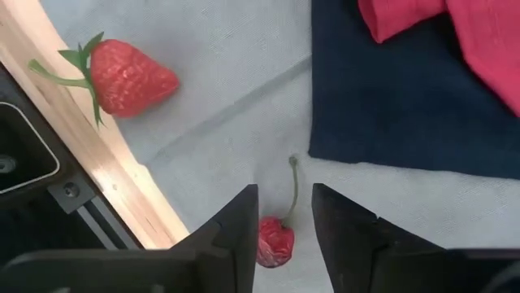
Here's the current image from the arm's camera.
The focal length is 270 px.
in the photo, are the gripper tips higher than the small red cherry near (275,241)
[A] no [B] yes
B
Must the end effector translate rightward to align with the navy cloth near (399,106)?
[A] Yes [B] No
A
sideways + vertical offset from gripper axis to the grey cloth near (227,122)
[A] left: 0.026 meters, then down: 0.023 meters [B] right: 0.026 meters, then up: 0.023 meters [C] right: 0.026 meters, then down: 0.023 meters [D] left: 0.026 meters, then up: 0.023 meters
D
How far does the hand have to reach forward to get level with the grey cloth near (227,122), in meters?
0.026 meters
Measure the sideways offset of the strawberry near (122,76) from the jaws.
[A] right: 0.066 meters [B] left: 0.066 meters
B
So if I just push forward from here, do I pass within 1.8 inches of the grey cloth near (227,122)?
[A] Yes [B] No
A
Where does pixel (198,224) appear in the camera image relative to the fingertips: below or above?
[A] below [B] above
A
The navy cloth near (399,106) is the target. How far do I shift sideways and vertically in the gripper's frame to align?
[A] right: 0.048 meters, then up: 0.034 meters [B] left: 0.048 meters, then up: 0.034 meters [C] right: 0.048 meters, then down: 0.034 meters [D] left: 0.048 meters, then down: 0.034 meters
A
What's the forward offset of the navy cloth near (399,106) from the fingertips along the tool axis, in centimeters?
1.4 centimeters
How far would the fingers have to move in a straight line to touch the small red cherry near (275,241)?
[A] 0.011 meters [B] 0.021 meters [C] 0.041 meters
B
